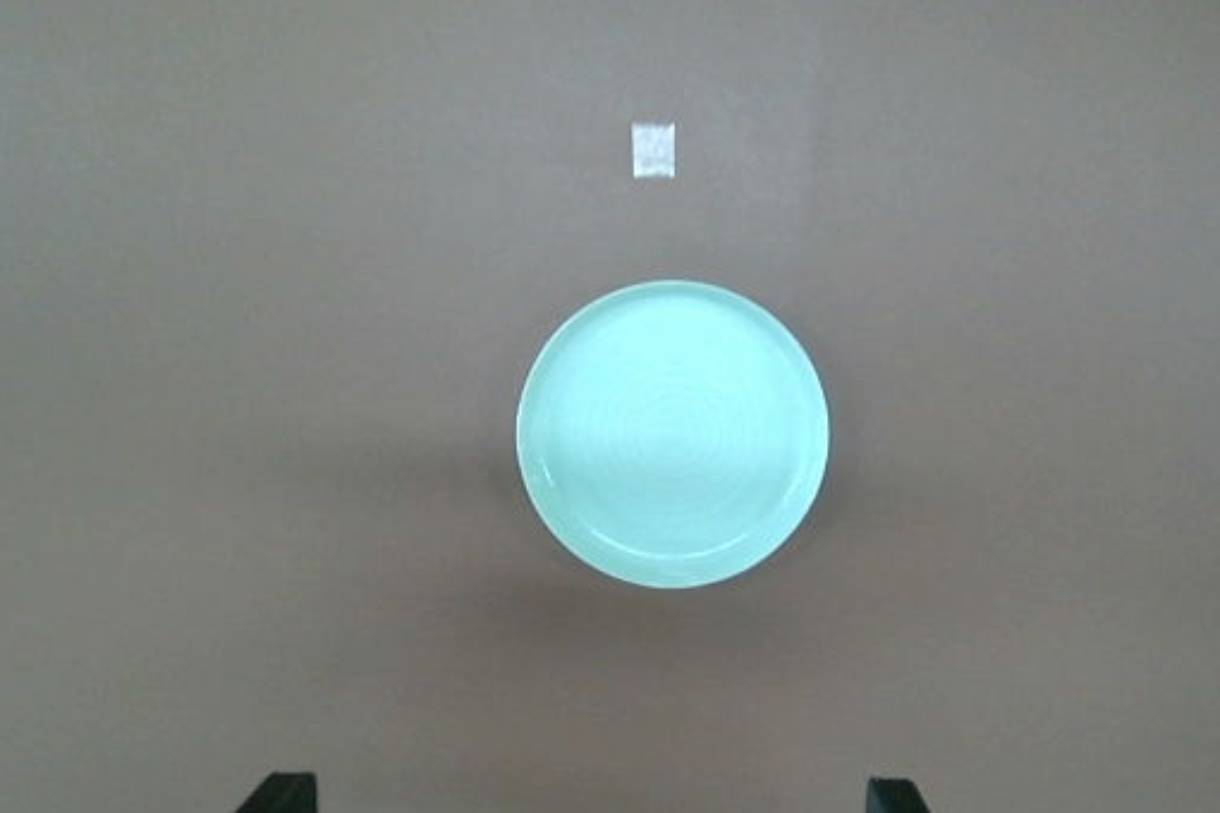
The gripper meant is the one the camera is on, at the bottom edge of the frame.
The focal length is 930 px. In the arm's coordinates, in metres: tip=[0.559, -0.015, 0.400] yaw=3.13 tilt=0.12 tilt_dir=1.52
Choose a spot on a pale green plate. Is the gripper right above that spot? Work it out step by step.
Pale green plate: pixel (671, 407)
Where the gripper would land: (639, 411)
Offset right in the image ≈ 0.019 m
Offset up in the image ≈ 0.002 m
Image right, in the arm's axes = (cos(yaw), sin(yaw)) = (cos(3.13), sin(3.13)) = (-1.000, 0.012)
Image up, in the arm's axes = (-sin(yaw), cos(yaw)) = (-0.012, -1.000)
Move = offset right × image right + offset up × image up = 0.019 × (-1.000, 0.012) + 0.002 × (-0.012, -1.000) = (-0.019, -0.002) m
Goal = tip + move = (0.559, -0.015) + (-0.019, -0.002) = (0.540, -0.017) m
Length of the move = √((-0.019)² + (-0.002)²) = 0.019 m
Lined up (within 0.02 m)? 0.019 < 0.02, so yes
